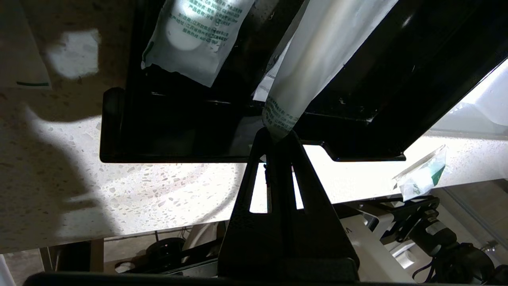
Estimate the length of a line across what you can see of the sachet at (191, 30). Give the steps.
True size ≈ 3.3 cm
Edge pixels: (158, 17), (231, 47)
Size in pixels = sqrt((231 - 158)^2 + (47 - 17)^2) = 79 px
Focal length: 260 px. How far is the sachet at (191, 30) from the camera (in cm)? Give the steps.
Depth = focal length * true size / size in pixels = 260 * 3.3 / 79 = 10.9 cm
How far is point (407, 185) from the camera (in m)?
0.378
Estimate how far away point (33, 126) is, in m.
0.130
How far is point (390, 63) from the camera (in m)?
0.182
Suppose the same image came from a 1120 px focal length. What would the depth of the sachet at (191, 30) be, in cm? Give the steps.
Depth = focal length * true size / size in pixels = 1120 * 3.3 / 79 = 46.8 cm
